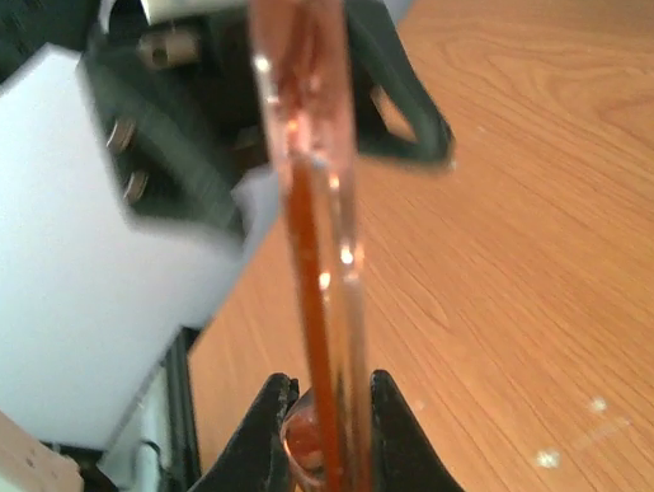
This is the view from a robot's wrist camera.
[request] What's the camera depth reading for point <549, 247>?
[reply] 30 cm
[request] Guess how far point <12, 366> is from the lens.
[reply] 70 cm
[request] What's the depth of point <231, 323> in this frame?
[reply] 62 cm
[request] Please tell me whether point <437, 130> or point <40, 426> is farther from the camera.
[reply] point <40, 426>
